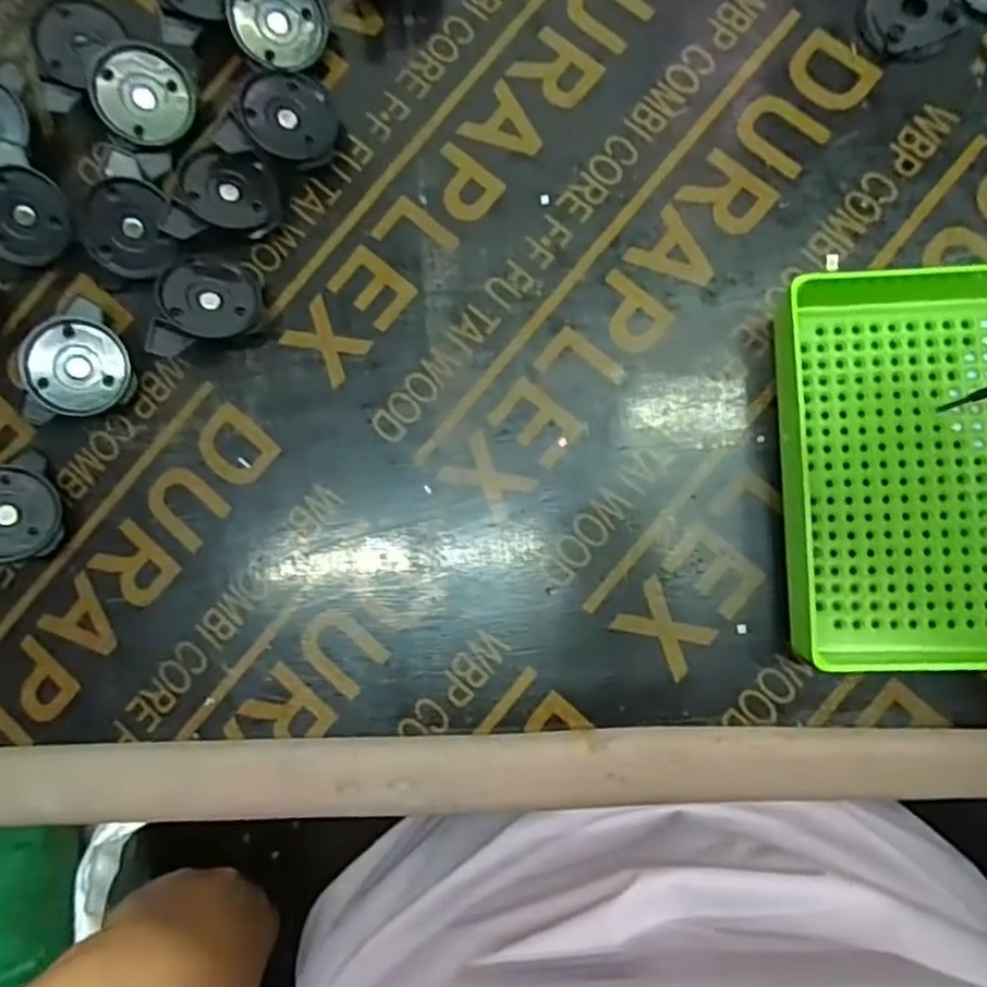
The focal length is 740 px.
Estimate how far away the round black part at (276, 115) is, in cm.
33.3
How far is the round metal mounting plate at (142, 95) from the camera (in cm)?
33.6
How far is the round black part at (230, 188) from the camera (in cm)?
33.2
